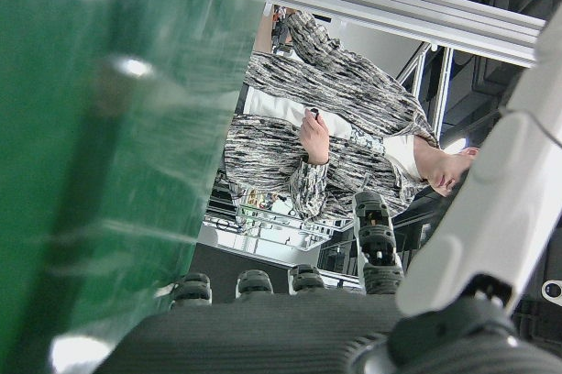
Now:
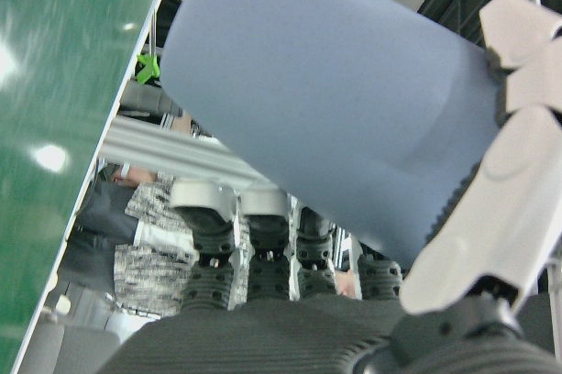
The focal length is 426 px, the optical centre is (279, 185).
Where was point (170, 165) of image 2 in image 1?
out of view
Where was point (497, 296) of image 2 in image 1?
on the gripper
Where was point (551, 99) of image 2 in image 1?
moved
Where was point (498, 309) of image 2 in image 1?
on the gripper
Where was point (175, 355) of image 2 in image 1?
on the gripper
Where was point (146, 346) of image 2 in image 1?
on the gripper
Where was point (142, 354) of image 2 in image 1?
on the gripper
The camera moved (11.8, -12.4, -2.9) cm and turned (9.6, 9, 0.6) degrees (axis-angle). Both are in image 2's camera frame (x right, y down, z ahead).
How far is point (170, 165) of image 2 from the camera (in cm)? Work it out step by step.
Same point in image 1: out of view, so can't triangulate
Depth by eye: about 63.9 cm
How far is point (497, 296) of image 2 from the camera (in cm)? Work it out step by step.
Same point in image 1: it moves with the camera, so can't triangulate
Depth by eye: about 6.8 cm
